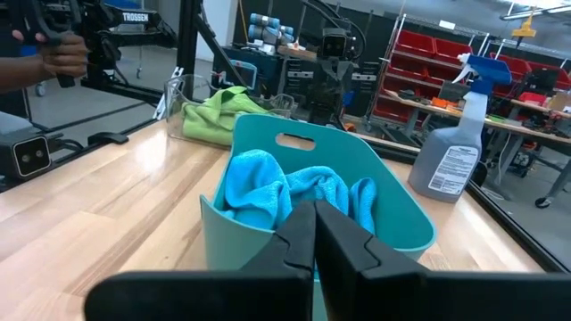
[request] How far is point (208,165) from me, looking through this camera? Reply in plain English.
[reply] 503 mm, roughly.
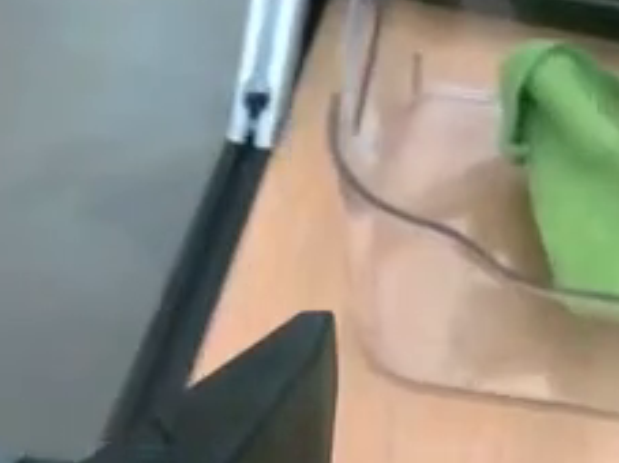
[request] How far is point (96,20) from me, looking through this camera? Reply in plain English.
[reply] 1617 mm, roughly.
